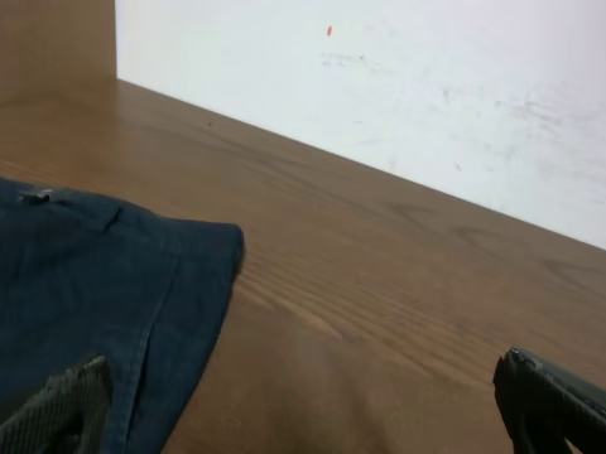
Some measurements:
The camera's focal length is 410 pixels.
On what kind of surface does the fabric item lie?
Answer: On a brown wood-grain surface.
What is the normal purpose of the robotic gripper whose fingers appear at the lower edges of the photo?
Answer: It is normally used to grasp and hold objects.
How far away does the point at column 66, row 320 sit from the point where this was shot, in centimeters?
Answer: In camera coordinates, the point at column 66, row 320 has a depth of 27.2 cm.
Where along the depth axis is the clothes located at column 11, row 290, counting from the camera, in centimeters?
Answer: Relative to the camera, the clothes located at column 11, row 290 sit at a depth of 27.7 cm.
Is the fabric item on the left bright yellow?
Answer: No, it is dark blue.
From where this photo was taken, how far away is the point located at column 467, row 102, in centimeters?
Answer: The point located at column 467, row 102 lies at roughly 54.1 cm from the camera.
